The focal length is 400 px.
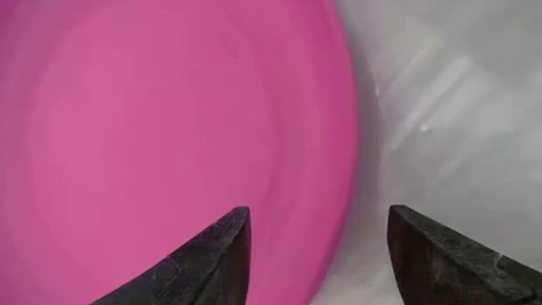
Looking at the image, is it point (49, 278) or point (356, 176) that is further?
point (49, 278)

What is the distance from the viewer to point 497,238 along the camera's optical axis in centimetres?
11.9

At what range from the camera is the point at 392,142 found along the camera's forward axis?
0.132m

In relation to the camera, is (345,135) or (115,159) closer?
(345,135)

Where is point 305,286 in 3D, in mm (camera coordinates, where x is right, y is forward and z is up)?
(11, 128, -44)

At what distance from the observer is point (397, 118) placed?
0.132 meters

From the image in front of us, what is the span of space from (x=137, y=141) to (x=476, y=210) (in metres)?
0.135

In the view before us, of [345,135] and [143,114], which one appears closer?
[345,135]

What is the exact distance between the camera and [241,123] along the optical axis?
0.155 m

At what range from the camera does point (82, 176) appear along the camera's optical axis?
0.606 feet

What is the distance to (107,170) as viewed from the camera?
0.588 ft

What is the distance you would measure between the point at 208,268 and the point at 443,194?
0.088 meters

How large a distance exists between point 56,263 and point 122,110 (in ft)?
0.252

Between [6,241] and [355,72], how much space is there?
17.5 cm

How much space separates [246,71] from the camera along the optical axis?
0.154 m

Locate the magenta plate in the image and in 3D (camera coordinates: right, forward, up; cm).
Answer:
(130,129), at (-6.1, 17.5, 1.0)

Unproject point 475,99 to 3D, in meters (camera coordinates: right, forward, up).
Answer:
(0.065, 0.123, 0.017)

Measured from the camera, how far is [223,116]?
158 mm
